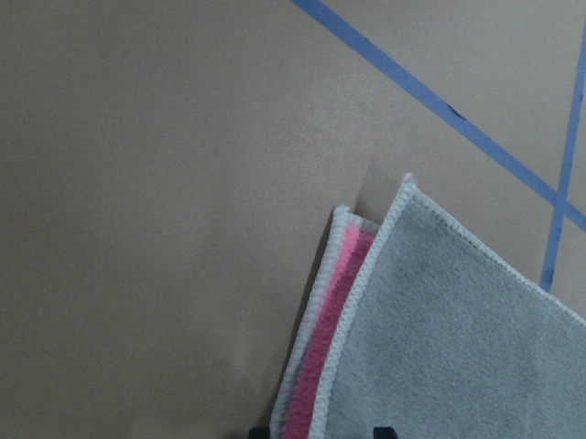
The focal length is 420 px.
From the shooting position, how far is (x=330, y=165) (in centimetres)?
18.5

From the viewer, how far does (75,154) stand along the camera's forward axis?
14.1cm

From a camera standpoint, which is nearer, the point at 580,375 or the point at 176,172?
the point at 176,172

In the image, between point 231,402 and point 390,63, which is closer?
point 231,402

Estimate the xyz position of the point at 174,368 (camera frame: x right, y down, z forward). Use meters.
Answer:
(-0.041, 0.051, 0.147)

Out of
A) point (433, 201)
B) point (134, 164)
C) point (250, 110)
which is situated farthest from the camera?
point (433, 201)

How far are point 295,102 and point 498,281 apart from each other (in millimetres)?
136

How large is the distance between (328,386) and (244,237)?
66 millimetres

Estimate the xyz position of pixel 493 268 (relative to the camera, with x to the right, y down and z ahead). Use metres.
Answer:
(0.102, 0.024, 0.216)

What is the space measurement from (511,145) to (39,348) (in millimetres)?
248

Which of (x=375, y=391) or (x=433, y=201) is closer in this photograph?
(x=375, y=391)

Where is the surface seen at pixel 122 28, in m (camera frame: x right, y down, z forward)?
(-0.061, -0.069, 0.152)

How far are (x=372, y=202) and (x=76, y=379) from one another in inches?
5.25

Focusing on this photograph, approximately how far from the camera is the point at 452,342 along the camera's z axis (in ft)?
0.653

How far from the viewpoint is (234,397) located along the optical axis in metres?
0.155

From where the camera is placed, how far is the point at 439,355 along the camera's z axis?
0.638 ft

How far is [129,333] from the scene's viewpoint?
14.2 centimetres

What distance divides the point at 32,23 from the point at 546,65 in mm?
282

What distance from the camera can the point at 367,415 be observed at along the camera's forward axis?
6.81 inches

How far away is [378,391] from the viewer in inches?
6.97

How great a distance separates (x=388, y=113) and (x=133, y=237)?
0.424ft

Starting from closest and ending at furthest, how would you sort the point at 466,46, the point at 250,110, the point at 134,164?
1. the point at 134,164
2. the point at 250,110
3. the point at 466,46

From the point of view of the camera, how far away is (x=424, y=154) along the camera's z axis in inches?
8.31
